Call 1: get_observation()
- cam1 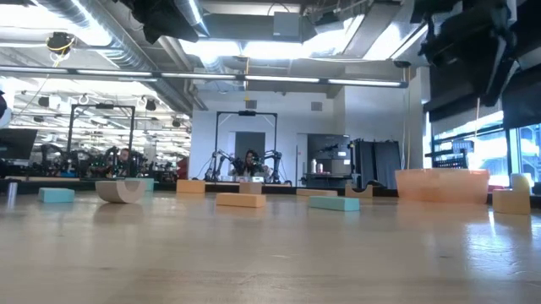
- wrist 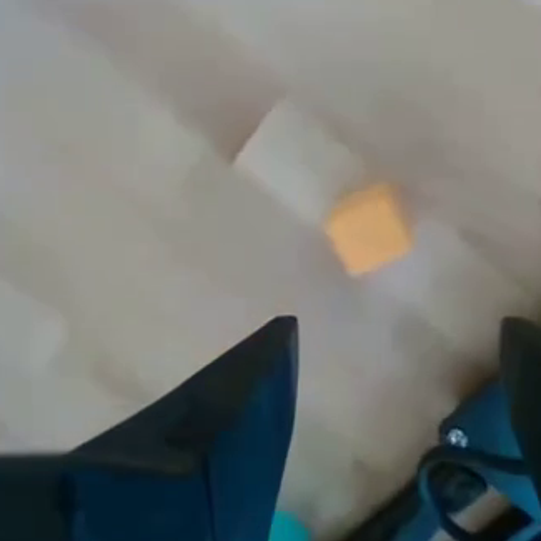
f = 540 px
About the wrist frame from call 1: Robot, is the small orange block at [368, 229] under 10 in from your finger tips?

Yes.

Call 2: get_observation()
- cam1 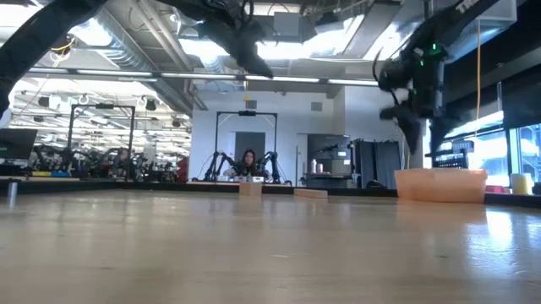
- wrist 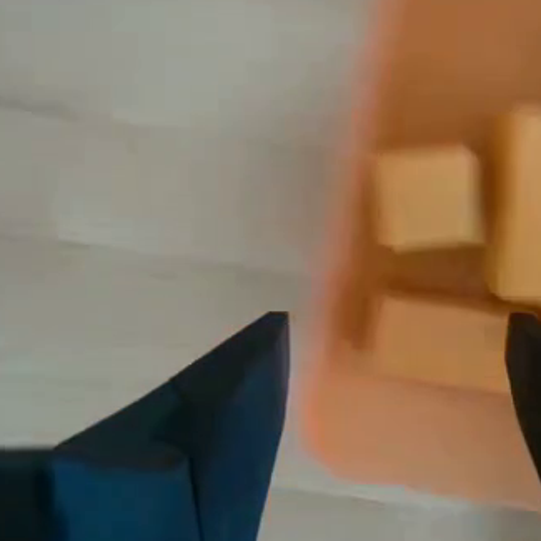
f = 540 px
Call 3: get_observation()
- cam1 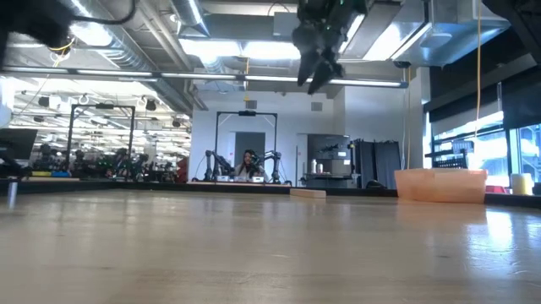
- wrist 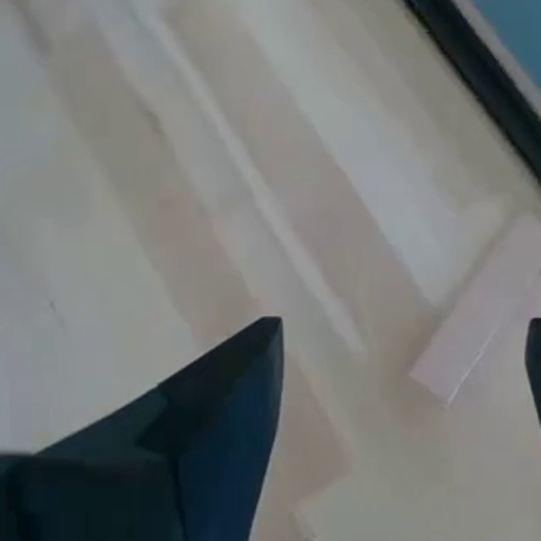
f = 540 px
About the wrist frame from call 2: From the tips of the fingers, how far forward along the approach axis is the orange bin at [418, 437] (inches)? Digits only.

3.7

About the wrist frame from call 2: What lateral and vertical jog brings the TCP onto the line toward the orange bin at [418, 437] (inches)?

0.7 to the right, 4.0 down

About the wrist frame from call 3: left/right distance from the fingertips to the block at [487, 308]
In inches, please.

3.0 to the right

